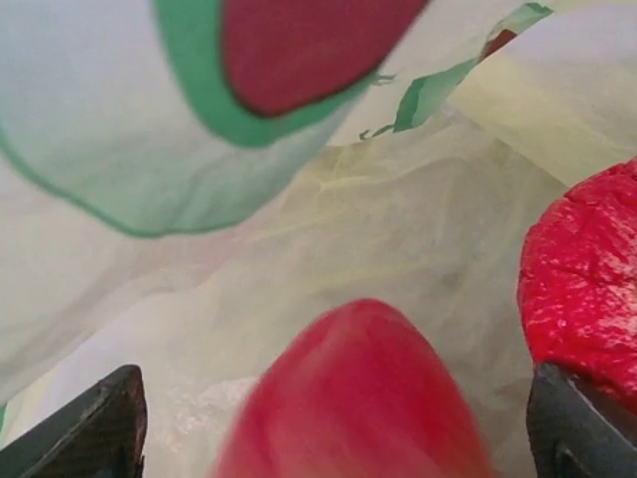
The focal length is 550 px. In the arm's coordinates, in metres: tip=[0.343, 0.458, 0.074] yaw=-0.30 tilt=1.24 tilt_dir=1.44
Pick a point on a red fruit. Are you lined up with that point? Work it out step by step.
Red fruit: at (359, 432)
Where the gripper would land if lowered straight down: (377, 426)
Offset right in the image ≈ -0.004 m
Offset up in the image ≈ -0.001 m
Image right, in the arm's axes = (cos(yaw), sin(yaw)) = (cos(-0.30), sin(-0.30)) = (0.955, -0.296)
Image up, in the arm's axes = (-sin(yaw), cos(yaw)) = (0.296, 0.955)
Move = offset right · image right + offset up · image up = -0.004 · (0.955, -0.296) + (-0.001) · (0.296, 0.955) = (-0.004, 0.000) m
Goal = tip + move = (0.343, 0.458) + (-0.004, 0.000) = (0.339, 0.458) m
Distance to move = √((-0.004)² + 0.000²) = 0.004 m
Lined up (within 0.02 m)? 0.004 < 0.02, so yes
